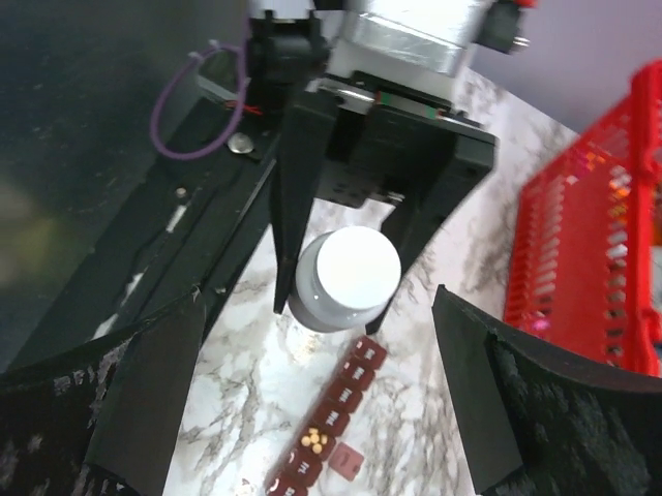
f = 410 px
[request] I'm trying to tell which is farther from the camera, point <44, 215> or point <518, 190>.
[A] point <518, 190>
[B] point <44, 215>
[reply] [A]
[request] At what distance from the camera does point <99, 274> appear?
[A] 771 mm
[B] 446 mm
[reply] [B]
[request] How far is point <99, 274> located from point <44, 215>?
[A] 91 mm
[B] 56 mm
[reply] [A]
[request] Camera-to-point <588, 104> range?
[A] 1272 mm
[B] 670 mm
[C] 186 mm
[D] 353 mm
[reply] [B]
